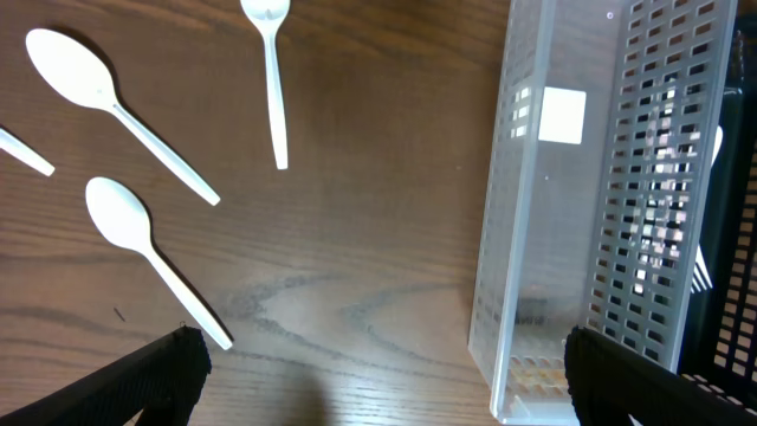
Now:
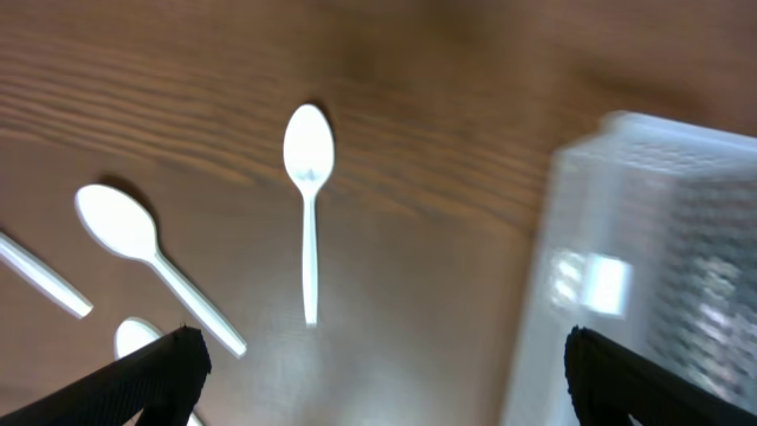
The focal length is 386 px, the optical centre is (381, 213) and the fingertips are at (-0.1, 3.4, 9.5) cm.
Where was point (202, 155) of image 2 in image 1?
[154, 2]
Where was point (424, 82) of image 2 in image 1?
out of view
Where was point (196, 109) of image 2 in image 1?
out of view
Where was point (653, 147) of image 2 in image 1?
out of view
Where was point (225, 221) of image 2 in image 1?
[185, 70]
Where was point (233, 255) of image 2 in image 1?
[196, 104]
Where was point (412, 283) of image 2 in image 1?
[378, 123]
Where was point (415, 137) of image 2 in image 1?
out of view
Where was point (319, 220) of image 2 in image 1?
[281, 63]
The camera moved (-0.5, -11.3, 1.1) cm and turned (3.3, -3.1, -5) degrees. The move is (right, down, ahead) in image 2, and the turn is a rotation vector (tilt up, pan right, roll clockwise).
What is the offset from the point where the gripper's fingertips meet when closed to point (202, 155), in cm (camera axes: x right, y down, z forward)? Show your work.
Match in image 1: (154, 2)
Lens distortion: small
Corrected for the turn = (154, 2) rotated by (-3.3, 3.1, 5) degrees = (204, 19)
Shift in y = 19 − 155 = -136 px
Pixels from centre = 19 − 213 = -194 px
Depth = (focal length × move down − pixels from centre × move ahead) / shift = (386 × (-11.3) − (-194) × 1.1) / (-136) = (-4361.8 − (-213.4)) / (-136) = -4148.4 / (-136) = 30.5 cm
Right of the camera = (x − centre x) × depth / focal length = (202 − 381) × 30.5 / 386 = -14.1 cm
Down from the camera = (y − centre y) × depth / focal length = (155 − 213) × 30.5 / 386 = -4.6 cm
From the fingertips = (right, down, depth) − fingertips = (-14.1, -4.6, 30.5) − (-0.1, 3.4, 9.5) = (-14.0, -8.0, 21.0) cm
Would closing now pinch that exact spot? no
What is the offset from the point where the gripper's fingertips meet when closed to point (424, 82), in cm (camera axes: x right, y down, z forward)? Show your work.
Match in image 1: out of view, so can't triangulate
Depth ≈ 30.6 cm
Right of the camera = (x − centre x) × depth / focal length = (424 − 381) × 30.6 / 386 = 3.4 cm
Down from the camera = (y − centre y) × depth / focal length = (82 − 213) × 30.6 / 386 = -10.4 cm
From the fingertips = (right, down, depth) − fingertips = (3.4, -10.4, 30.6) − (-0.1, 3.4, 9.5) = (3.5, -13.8, 21.1) cm
Would closing now pinch that exact spot? no
